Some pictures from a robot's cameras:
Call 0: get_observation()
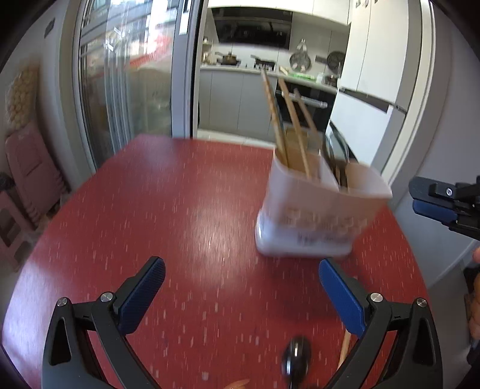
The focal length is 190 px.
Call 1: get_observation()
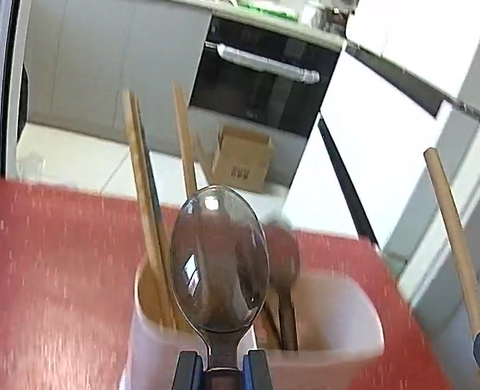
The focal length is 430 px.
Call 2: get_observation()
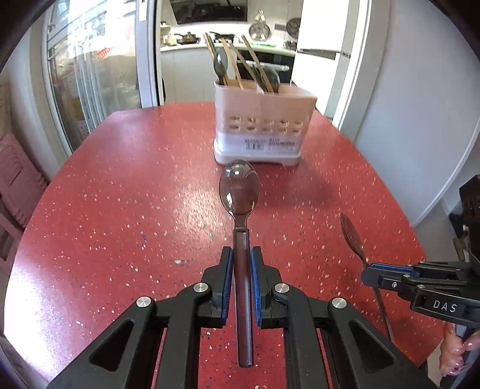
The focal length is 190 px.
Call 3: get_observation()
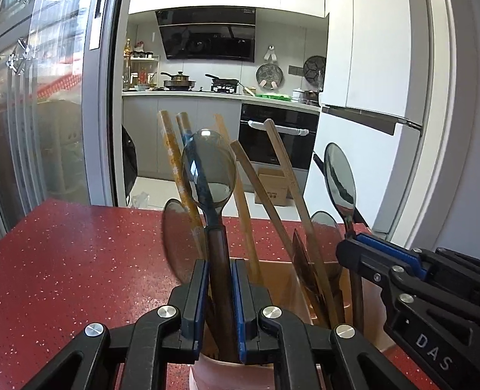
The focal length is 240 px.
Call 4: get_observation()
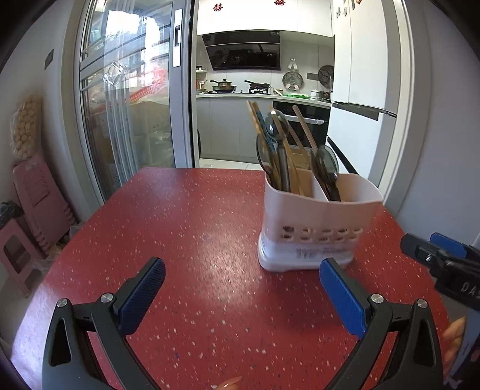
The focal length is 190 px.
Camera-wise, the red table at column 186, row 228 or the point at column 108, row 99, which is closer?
red table at column 186, row 228

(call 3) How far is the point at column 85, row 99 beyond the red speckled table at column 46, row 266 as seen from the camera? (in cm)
13

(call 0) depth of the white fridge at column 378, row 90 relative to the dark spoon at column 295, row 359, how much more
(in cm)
32

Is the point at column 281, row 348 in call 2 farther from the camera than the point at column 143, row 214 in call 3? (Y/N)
N

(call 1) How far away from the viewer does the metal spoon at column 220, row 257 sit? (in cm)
13

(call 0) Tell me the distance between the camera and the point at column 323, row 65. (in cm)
157

